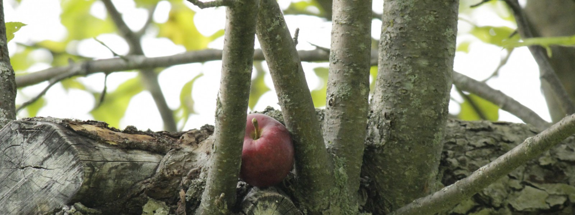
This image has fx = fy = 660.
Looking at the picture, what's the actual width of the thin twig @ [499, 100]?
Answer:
1.5 cm.
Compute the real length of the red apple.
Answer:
6.0 cm.
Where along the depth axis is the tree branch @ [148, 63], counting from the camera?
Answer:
88.0 cm.
